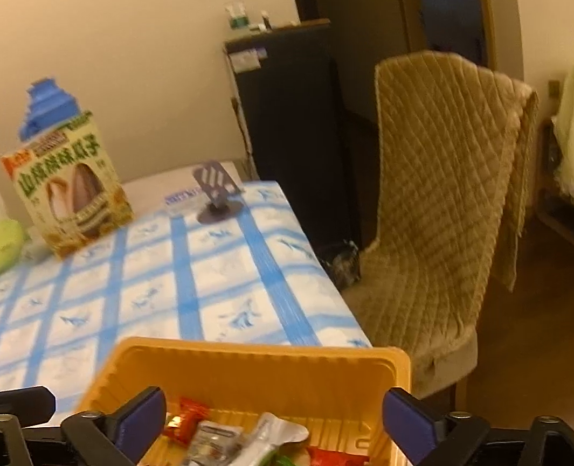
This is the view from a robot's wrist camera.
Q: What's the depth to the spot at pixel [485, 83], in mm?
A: That's 619 millimetres.
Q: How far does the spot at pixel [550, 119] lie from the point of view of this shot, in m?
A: Roughly 1.626 metres from the viewpoint.
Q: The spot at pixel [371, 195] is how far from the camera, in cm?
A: 225.9 centimetres or so.
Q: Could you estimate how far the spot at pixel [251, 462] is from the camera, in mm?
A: I'd estimate 268 millimetres.
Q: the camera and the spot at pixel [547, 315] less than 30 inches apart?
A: no
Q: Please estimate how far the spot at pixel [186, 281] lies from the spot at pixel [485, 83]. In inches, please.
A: 23.6 inches
